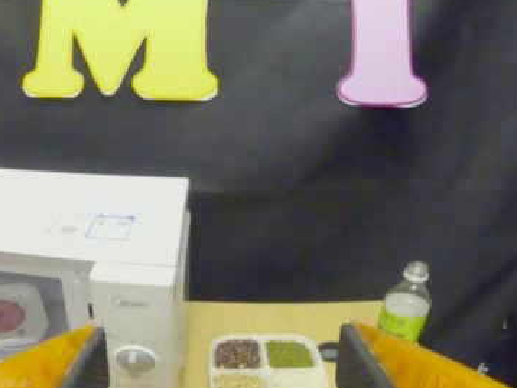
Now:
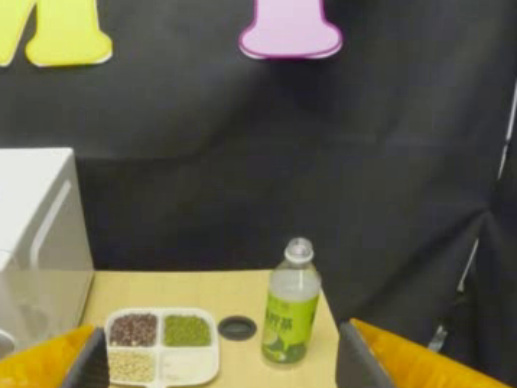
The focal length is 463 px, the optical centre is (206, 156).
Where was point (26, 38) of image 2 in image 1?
[134, 70]
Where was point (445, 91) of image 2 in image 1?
[507, 139]
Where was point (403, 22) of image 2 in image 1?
[476, 76]
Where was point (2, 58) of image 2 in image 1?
[107, 87]
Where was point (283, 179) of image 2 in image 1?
[364, 218]
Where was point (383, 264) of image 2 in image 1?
[446, 300]
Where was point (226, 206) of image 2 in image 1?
[309, 243]
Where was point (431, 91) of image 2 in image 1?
[495, 139]
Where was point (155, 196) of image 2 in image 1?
[244, 231]
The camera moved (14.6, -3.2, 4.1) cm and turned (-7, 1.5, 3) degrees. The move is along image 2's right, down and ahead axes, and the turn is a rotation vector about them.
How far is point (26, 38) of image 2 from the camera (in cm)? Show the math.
In image 1: (134, 70)
Lens distortion: too large to triangulate
Estimated depth ~ 72.5 cm
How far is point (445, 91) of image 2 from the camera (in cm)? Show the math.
In image 1: (507, 139)
Lens distortion: too large to triangulate
Estimated depth ~ 75.0 cm
